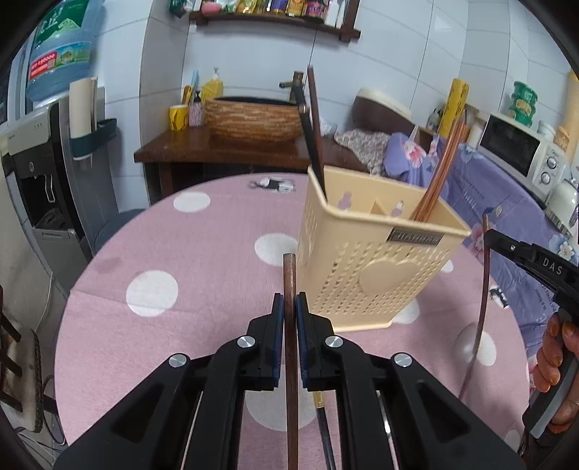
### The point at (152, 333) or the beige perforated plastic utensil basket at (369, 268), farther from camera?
the point at (152, 333)

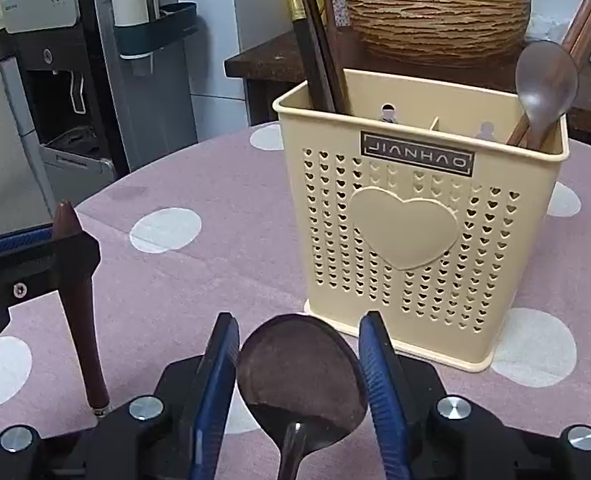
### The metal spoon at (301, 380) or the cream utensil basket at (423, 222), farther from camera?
the cream utensil basket

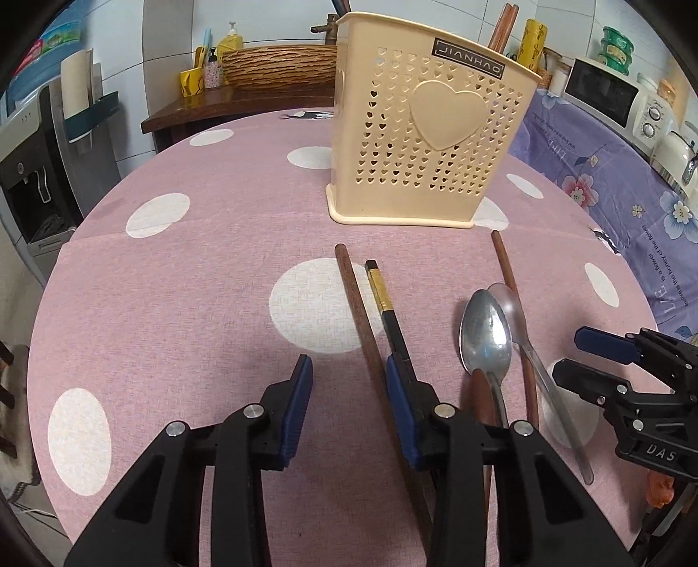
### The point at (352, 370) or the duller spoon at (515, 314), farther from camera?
the duller spoon at (515, 314)

